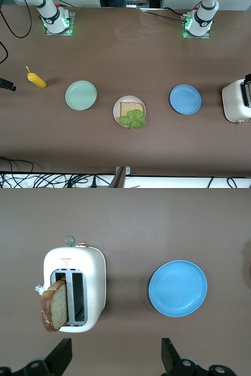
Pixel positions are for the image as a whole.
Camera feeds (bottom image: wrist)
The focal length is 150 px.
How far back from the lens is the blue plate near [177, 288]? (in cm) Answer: 53.1 centimeters
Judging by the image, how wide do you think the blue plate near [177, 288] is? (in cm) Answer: 19.8 centimeters
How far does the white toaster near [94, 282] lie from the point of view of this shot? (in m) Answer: 0.379 meters
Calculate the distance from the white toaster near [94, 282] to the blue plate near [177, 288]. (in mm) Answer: 299 millimeters
